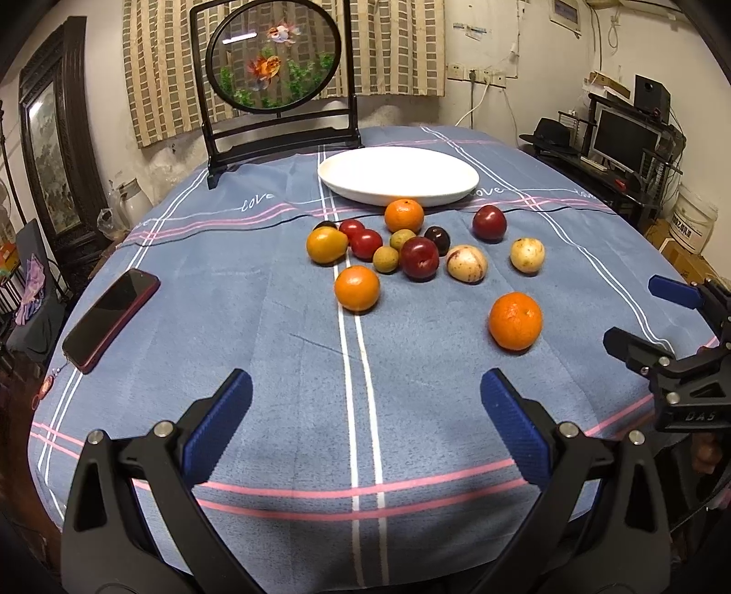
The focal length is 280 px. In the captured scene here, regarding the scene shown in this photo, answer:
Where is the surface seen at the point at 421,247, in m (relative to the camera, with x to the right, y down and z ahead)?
(0.050, -0.038, 0.247)

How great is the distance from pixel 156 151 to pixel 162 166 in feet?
0.293

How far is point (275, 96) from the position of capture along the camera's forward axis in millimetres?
487

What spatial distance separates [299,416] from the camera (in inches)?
6.35

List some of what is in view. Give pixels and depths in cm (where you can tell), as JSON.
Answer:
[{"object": "phone", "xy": [112, 318]}, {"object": "smaller orange", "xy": [357, 288], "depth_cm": 21.8}, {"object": "counter", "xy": [229, 320], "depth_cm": 23.0}, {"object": "round framed screen", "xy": [274, 55], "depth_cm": 42.0}, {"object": "yellow-orange fruit", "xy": [325, 246], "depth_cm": 26.9}, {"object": "white plate", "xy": [398, 176], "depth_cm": 44.5}]

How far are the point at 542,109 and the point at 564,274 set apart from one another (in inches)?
59.31

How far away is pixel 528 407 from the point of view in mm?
74

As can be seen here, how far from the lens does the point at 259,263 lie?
0.290m

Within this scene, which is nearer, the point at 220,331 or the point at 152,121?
the point at 220,331

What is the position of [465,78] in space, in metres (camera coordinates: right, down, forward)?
(0.484, -1.018, 1.005)

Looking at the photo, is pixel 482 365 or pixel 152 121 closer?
pixel 482 365

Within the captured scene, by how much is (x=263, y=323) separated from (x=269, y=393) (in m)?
0.069

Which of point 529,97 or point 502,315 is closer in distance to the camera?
point 502,315

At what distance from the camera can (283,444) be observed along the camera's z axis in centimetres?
14.5

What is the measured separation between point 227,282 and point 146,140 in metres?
1.277

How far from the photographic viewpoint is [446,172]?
1.471ft

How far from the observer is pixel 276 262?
0.289m

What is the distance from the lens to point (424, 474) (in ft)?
0.397
